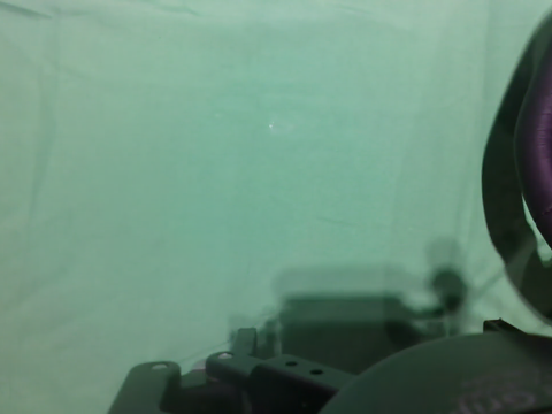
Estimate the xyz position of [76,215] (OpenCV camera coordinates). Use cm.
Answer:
(-16.3, 0.7, 42.6)

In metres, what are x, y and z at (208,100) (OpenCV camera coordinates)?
(-0.055, -0.087, 0.424)

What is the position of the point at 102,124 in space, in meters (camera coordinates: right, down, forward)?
(-0.141, -0.067, 0.425)

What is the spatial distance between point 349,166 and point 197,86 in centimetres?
14.0

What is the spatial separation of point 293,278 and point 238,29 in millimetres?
208

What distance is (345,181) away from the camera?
16.70 inches

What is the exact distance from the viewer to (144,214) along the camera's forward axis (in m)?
0.426

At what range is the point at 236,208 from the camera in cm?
42.5

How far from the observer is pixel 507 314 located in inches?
16.74

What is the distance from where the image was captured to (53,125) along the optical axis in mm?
426

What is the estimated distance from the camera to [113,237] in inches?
16.78

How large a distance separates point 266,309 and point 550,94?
0.258 meters

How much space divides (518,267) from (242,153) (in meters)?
0.243

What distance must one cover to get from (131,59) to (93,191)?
11.2cm

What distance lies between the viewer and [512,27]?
42.0 centimetres

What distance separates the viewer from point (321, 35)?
42.3 centimetres

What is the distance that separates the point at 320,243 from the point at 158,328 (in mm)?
150

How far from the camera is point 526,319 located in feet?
1.394
